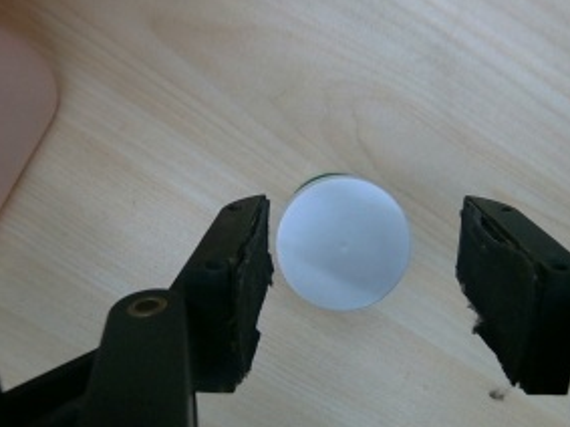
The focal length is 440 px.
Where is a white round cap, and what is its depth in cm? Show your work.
Position in the image: (343, 242)
Edge pixels: (343, 174), (343, 309)
Size in pixels = 309 - 174 = 135 px
Actual size ≈ 4.0 cm
Depth = focal length · actual size / size in pixels = 440 · 4.0 / 135 = 13.0 cm
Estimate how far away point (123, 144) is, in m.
0.178
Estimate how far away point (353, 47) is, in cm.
17.8
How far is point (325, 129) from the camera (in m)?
0.181
